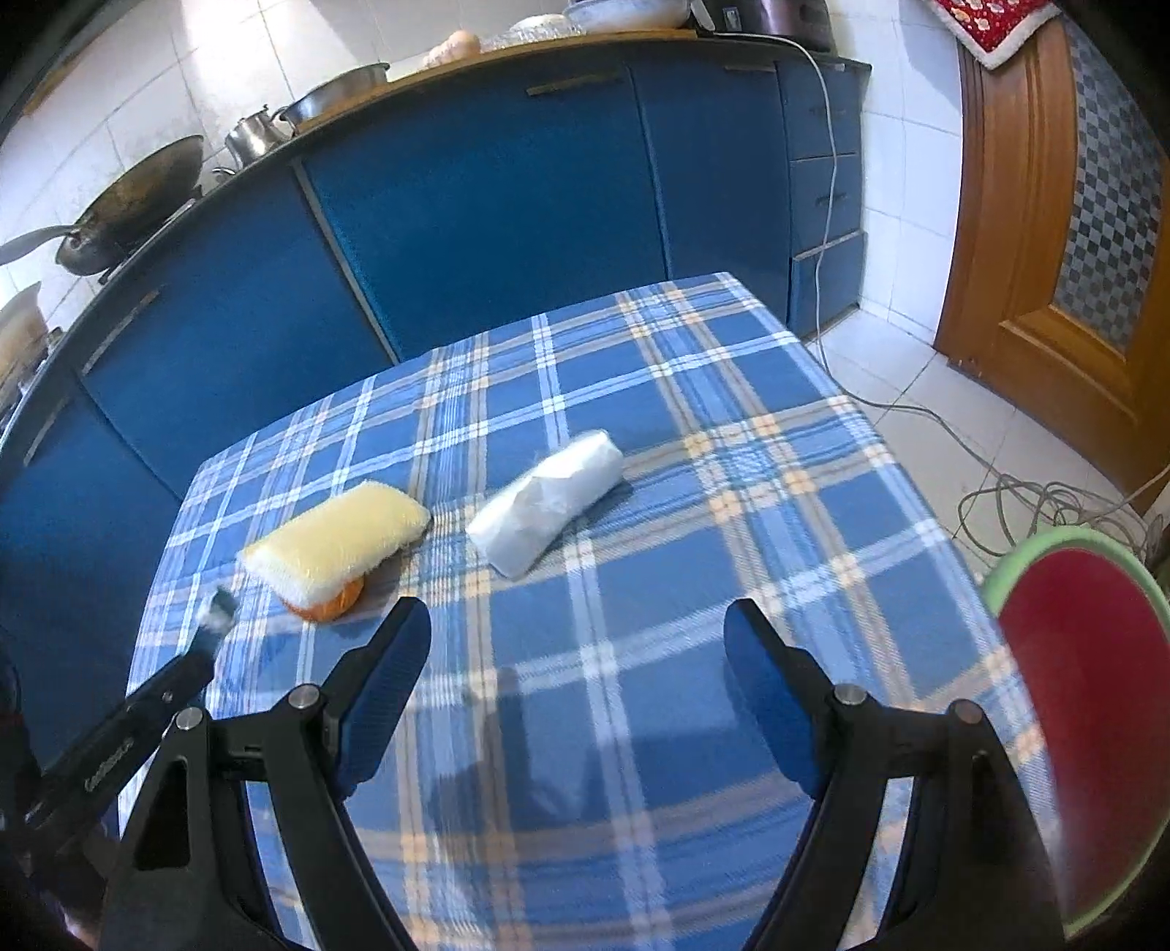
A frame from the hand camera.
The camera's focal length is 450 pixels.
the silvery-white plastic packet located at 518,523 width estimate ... 2.8 centimeters.
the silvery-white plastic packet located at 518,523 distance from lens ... 18.1 centimeters.
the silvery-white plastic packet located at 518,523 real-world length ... 7.1 centimeters.
